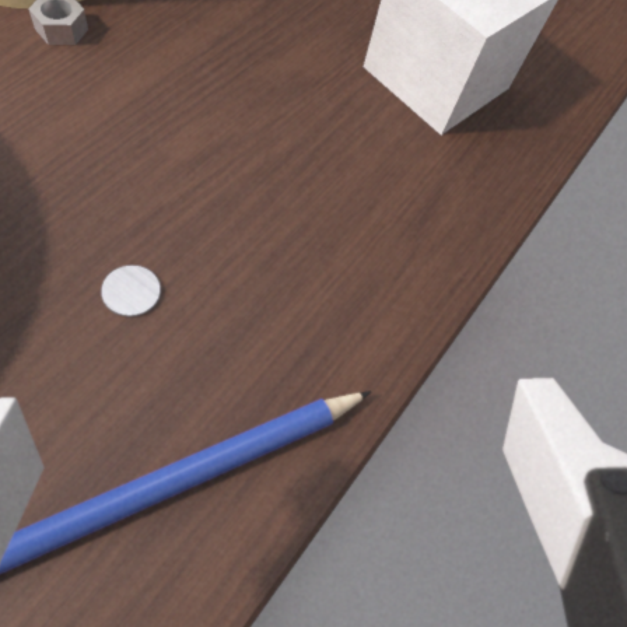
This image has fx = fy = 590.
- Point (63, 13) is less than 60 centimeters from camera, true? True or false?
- True.
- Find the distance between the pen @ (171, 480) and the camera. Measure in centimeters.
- It's roughly 17.8 centimeters from the lens.
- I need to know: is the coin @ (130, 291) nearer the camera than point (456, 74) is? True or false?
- True.
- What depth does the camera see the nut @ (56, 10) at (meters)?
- The depth is 0.265 meters.
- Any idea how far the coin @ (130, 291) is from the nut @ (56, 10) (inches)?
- I get 5.7 inches.
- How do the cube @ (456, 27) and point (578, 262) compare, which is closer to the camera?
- The cube @ (456, 27), by the look of it.
